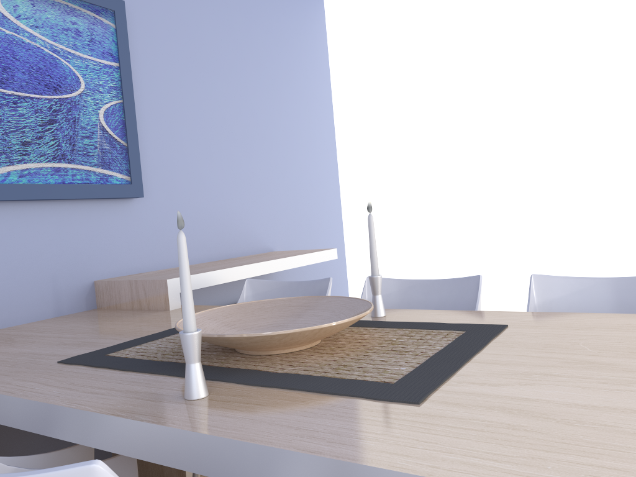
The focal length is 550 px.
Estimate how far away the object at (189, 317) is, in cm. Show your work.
Edge pixels: (179, 212), (194, 399)
Actual span ≈ 34.9 cm
Span in pixels = √((194 − 179)² + (399 − 212)²) = 188 px
Distance from the camera = focal length × actual span ÷ span in pixels = 550 × 34.9 ÷ 188 = 102.1 cm
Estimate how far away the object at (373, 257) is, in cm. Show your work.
Edge pixels: (370, 203), (378, 317)
Actual span ≈ 34.3 cm
Span in pixels = √((378 − 370)² + (317 − 203)²) = 114 px
Distance from the camera = focal length × actual span ÷ span in pixels = 550 × 34.3 ÷ 114 = 165.5 cm
